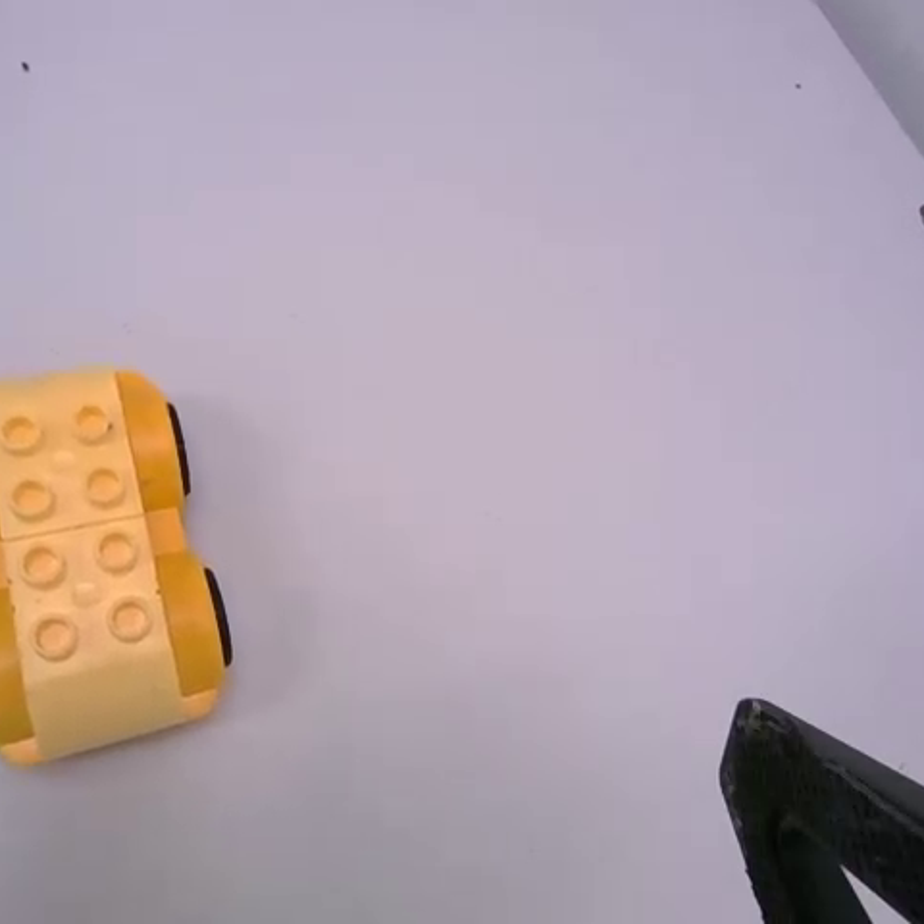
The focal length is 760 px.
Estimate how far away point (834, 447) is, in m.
0.287
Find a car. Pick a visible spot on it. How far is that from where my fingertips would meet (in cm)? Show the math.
Where the fingertips would meet: pixel (360, 747), depth ≈ 9.5 cm
Car: pixel (83, 559), depth ≈ 16.8 cm
Ahead = object depth − fingertip depth = 16.8 − 9.5 = 7.3 cm
Right of the fingertips ≈ -6.1 cm
Down from the fingertips ≈ -1.5 cm
Total distance = √(ahead² + right² + down²) = √(7.3² + (-6.1)² + (-1.5)²) = 9.6 cm
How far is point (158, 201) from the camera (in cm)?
25.2
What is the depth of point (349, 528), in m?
0.228
